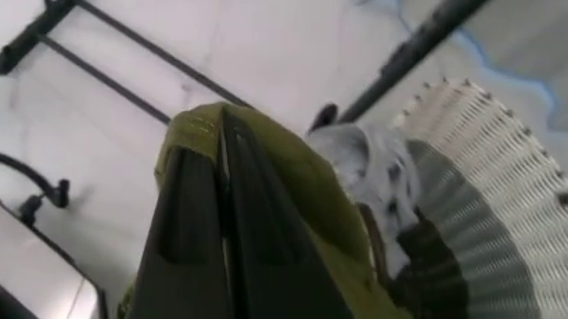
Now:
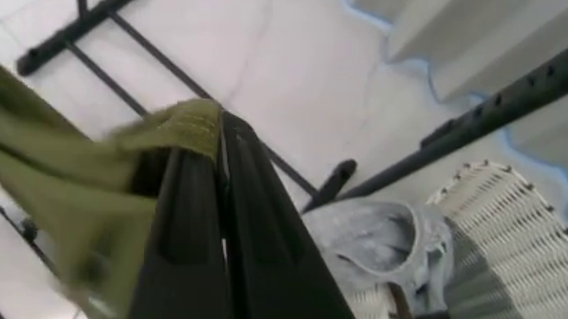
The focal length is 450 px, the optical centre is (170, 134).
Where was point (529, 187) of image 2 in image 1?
[488, 97]
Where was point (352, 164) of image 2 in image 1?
[333, 108]
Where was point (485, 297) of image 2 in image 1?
[468, 209]
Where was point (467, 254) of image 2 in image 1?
[445, 172]
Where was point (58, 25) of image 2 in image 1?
[28, 20]
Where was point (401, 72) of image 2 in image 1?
[370, 11]
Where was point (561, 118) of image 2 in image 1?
[529, 31]
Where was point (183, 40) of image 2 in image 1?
[152, 15]
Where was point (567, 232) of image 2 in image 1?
[527, 132]
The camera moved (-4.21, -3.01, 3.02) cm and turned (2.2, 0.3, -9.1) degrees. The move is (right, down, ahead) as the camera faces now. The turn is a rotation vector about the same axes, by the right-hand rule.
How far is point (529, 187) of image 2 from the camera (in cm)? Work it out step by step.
In image 1: (488, 97)
Lens distortion: too large to triangulate
Depth ≈ 61.3 cm
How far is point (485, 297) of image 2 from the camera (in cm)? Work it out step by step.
In image 1: (468, 209)
Lens distortion: too large to triangulate
Depth ≈ 72.0 cm
